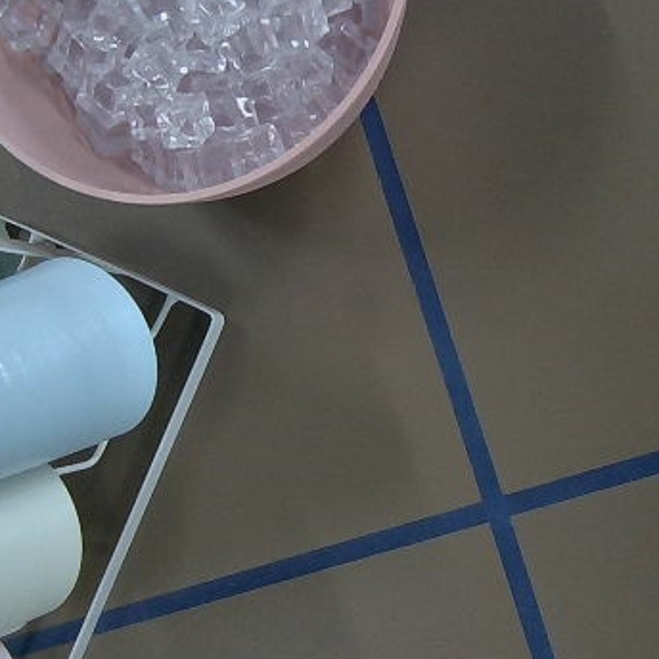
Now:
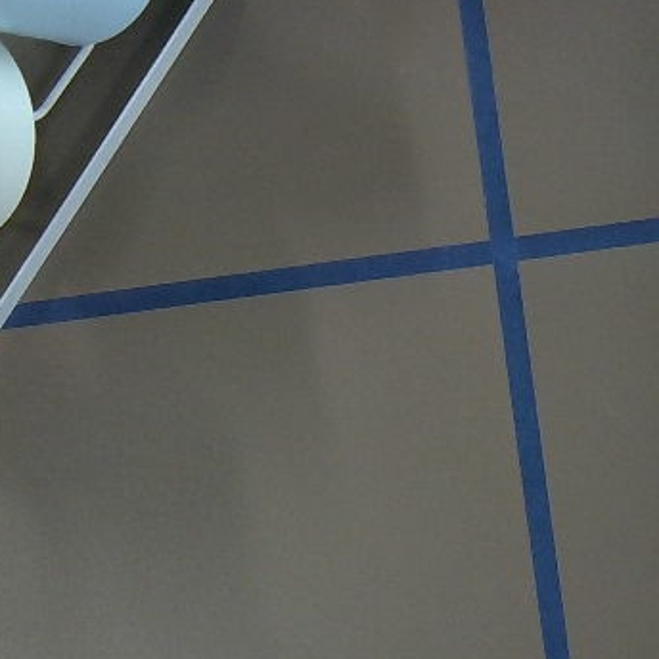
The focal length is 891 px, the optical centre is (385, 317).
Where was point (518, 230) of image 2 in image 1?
[505, 489]
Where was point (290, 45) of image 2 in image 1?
[286, 362]
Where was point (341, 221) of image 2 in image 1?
[353, 504]
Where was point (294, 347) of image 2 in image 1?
[331, 619]
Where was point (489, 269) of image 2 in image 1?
[486, 527]
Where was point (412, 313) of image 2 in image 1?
[427, 575]
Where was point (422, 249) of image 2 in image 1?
[425, 518]
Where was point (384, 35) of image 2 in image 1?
[362, 340]
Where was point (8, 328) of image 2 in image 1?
[97, 633]
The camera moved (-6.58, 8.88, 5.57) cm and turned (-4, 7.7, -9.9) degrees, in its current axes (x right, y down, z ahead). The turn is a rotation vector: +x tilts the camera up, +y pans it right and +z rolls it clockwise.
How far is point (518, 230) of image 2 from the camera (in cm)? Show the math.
Match in image 1: (505, 489)
Lens distortion: small
Corrected for the turn = (505, 489) rotated by (4, -7.7, 9.9) degrees = (359, 432)
Parallax in y = 432 − 230 = 202 px
Pixels from centre = 432 − 317 = 115 px
Depth = (focal length × move down − pixels from centre × move ahead) / parallax = (891 × 8.88 − 115 × 5.57) / 202 = (7912.08 − 640.55) / 202 = 7271.53 / 202 = 36.0 cm
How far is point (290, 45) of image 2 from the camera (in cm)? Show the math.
Match in image 1: (286, 362)
Lens distortion: small
Corrected for the turn = (286, 362) rotated by (4, -7.7, 9.9) degrees = (162, 272)
Parallax in y = 272 − 45 = 227 px
Pixels from centre = 272 − 317 = -45 px
Depth = (focal length × move down − pixels from centre × move ahead) / parallax = (891 × 8.88 − (-45) × 5.57) / 227 = (7912.08 − (-250.65)) / 227 = 8162.73 / 227 = 36.0 cm
